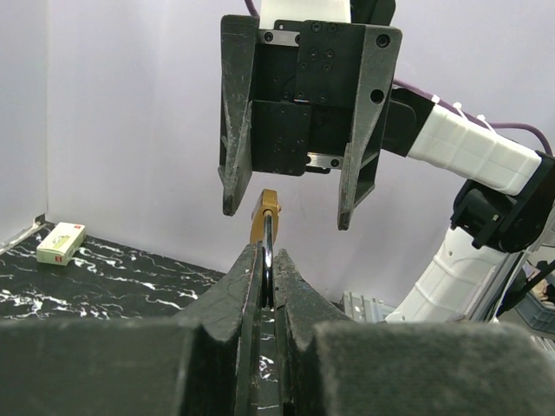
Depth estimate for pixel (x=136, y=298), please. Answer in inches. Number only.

28.2

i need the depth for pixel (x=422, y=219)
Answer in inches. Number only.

31.4

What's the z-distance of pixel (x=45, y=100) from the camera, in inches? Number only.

31.1

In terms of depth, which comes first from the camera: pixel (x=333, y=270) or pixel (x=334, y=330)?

pixel (x=334, y=330)

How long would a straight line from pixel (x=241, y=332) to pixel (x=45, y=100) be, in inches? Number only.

35.7

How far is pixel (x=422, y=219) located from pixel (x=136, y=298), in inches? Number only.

23.8

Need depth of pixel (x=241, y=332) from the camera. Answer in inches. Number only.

2.7

